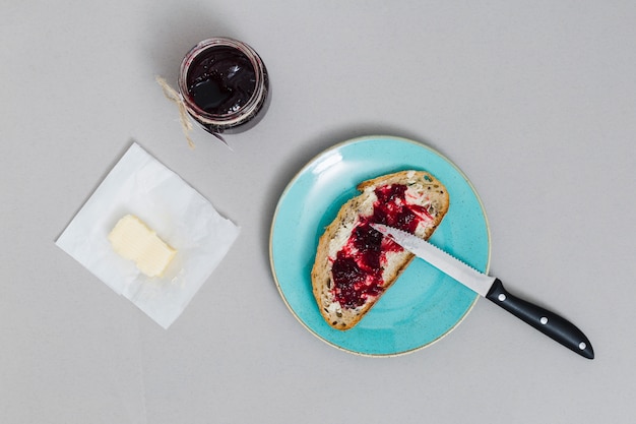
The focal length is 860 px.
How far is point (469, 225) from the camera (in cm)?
74.5
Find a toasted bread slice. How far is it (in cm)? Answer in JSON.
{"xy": [368, 249], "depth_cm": 74.2}
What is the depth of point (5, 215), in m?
0.781
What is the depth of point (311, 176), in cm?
74.7
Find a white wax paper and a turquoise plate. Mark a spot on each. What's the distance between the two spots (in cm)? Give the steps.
White wax paper: at (162, 217), depth ≈ 76.7 cm
Turquoise plate: at (418, 285), depth ≈ 75.4 cm
Offset in the image plane ≈ 23.4 cm
Depth offset = 76.7 - 75.4 = 1.3 cm
Straight-line distance = sqrt(offset in the image plane^2 + depth offset^2) = sqrt(23.4^2 + 1.3^2) = 23.4 cm
